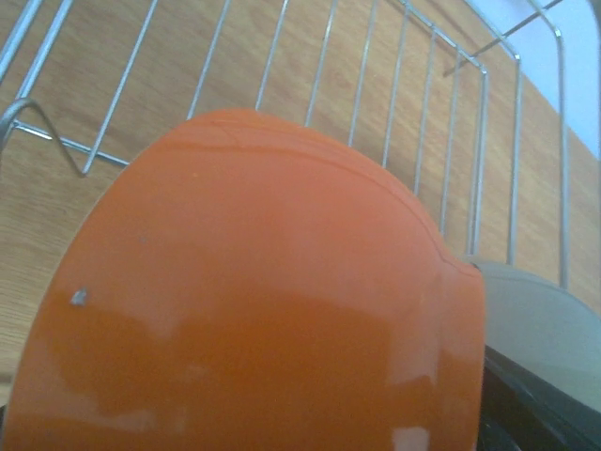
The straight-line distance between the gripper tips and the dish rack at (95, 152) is 13.5 cm.
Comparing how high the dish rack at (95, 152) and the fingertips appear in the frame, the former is higher.
